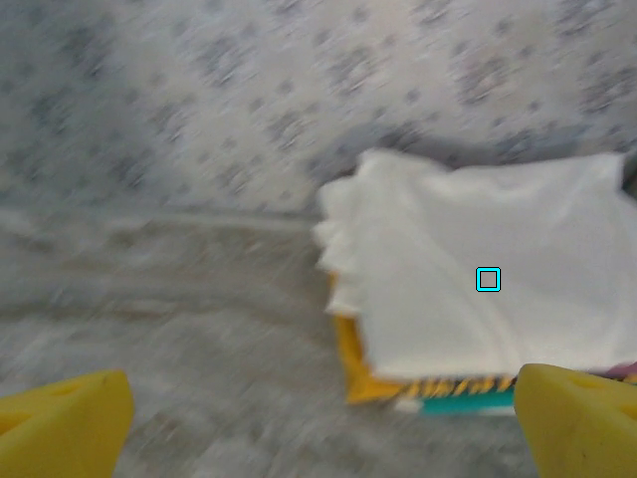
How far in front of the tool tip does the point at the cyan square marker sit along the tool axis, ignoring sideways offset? 160mm
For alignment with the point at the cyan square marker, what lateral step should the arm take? 116mm to the right
